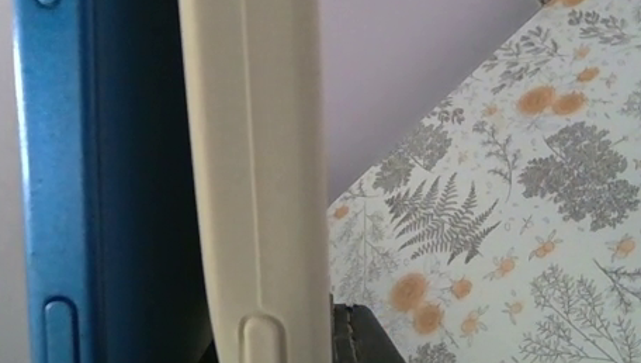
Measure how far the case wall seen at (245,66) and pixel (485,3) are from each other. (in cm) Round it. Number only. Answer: 78
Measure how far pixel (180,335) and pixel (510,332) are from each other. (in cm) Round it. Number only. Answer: 45
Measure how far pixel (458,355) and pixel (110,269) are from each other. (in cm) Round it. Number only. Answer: 48
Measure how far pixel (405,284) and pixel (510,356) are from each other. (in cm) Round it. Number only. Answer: 14
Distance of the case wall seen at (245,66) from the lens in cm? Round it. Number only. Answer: 5
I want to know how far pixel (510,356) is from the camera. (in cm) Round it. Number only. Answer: 47
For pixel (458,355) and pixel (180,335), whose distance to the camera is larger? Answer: pixel (458,355)
